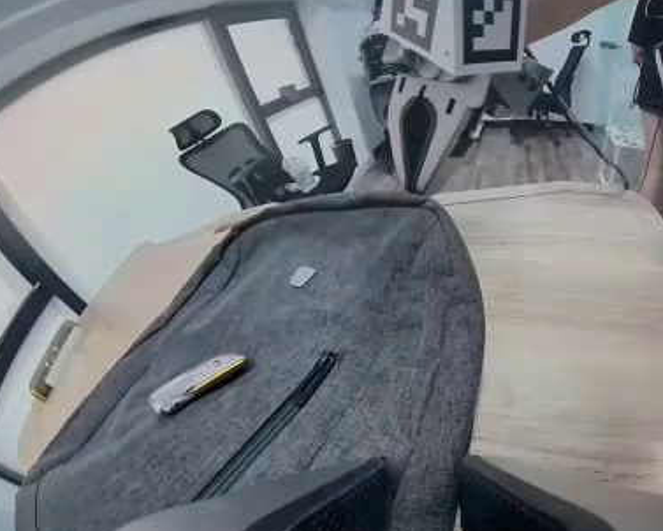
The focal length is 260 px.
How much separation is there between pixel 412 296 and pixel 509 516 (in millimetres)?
126

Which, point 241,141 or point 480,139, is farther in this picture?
point 480,139

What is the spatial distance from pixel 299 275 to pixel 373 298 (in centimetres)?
7.2

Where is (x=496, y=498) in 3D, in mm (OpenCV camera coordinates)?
(45, 69, 48)

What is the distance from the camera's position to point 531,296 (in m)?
0.165

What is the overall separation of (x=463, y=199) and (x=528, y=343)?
8.70 inches

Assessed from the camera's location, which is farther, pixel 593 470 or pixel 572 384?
pixel 572 384

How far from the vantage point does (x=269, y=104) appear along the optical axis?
211.0 cm

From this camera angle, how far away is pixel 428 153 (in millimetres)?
222

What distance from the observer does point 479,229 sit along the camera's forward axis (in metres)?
0.252

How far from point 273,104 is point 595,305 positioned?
2.490 meters

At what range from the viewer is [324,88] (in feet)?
8.240

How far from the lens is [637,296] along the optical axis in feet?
0.386

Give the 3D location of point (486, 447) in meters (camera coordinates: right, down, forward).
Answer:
(0.079, 0.098, 0.104)

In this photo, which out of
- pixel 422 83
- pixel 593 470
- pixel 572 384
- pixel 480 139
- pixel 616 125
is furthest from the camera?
pixel 480 139

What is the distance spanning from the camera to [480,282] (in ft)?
0.650

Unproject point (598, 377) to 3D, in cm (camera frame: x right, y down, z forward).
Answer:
(15.9, 6.1, 9.7)

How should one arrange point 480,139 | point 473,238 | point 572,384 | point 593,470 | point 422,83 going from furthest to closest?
point 480,139 > point 473,238 > point 422,83 > point 572,384 > point 593,470

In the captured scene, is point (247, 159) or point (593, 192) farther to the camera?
point (247, 159)

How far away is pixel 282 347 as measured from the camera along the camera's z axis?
164mm

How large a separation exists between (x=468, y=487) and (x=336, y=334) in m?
0.108

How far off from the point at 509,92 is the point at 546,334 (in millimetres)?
192

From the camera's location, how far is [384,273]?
179mm
